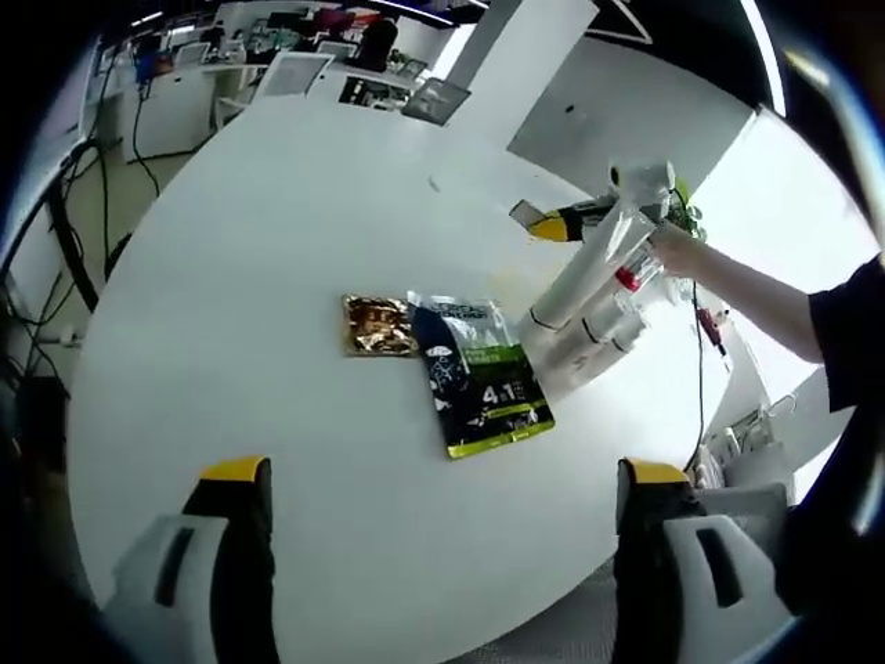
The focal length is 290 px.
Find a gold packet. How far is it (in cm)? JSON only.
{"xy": [376, 321], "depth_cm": 25.0}
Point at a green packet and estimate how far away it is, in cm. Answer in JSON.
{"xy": [490, 401], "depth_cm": 24.7}
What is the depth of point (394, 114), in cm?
76.5
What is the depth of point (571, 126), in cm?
242.6
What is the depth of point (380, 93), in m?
2.088
